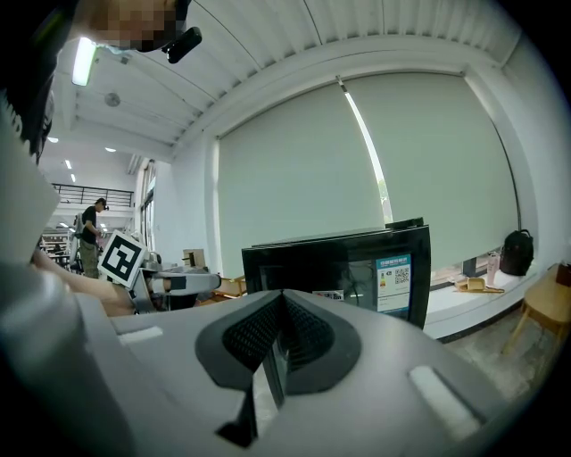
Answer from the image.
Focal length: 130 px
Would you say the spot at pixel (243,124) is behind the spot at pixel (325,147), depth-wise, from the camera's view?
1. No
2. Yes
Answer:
2
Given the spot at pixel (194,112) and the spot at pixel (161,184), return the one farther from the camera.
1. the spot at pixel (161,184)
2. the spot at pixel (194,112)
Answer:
1
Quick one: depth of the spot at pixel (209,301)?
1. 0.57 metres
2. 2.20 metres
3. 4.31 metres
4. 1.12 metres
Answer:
4
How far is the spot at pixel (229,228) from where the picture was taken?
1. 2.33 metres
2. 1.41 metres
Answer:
2
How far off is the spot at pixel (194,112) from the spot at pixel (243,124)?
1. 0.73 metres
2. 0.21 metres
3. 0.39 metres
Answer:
1
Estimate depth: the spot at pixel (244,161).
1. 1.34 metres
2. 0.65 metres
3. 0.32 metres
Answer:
1
